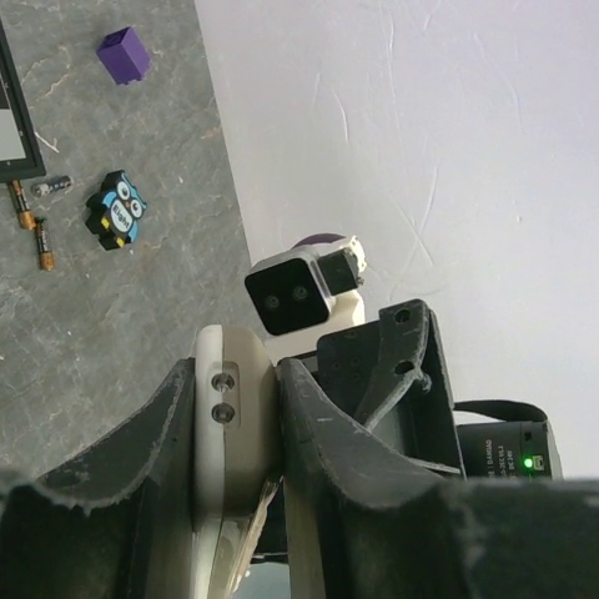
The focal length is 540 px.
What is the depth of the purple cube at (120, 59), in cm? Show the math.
Physical span ≈ 4.2 cm
Edge pixels: (107, 68), (143, 46)
Span in the image = √((143 - 107)² + (68 - 46)²) = 42 px
Distance from the camera = focal length · physical span / span in the image = 540 · 4.2 / 42 = 54.0 cm
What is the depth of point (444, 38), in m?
0.67
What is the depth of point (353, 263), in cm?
30.4
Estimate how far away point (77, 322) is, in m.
0.47
